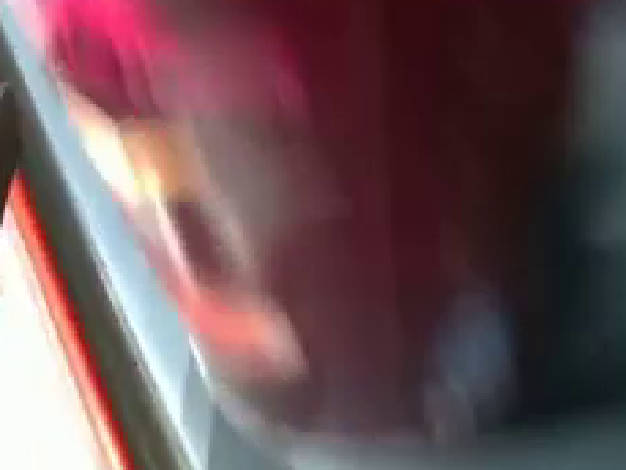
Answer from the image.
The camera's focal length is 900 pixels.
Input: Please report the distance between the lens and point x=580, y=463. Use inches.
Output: about 6.5 inches
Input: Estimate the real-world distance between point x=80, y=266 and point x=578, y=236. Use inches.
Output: about 4.1 inches
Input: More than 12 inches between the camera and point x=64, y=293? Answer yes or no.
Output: no
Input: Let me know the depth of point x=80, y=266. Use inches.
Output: about 7.6 inches
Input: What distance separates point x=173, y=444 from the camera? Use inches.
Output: about 6.8 inches
